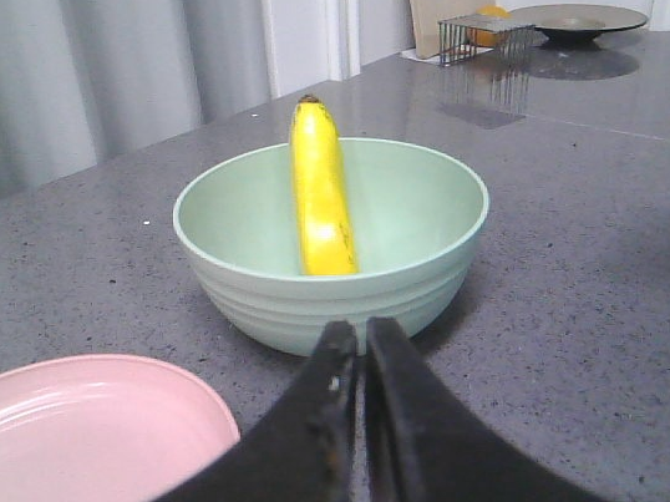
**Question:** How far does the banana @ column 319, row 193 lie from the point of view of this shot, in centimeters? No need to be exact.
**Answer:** Estimated at 43 cm.

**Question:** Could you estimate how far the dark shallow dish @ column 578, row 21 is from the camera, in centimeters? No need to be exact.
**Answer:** Roughly 108 cm.

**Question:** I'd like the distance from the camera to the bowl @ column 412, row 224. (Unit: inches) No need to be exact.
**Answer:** 18 in.

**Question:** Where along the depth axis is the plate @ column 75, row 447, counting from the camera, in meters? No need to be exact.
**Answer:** About 0.34 m.

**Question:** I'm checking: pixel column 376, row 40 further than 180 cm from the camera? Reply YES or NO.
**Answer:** NO

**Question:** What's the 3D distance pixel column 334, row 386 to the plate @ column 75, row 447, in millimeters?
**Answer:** Estimated: 296 mm.

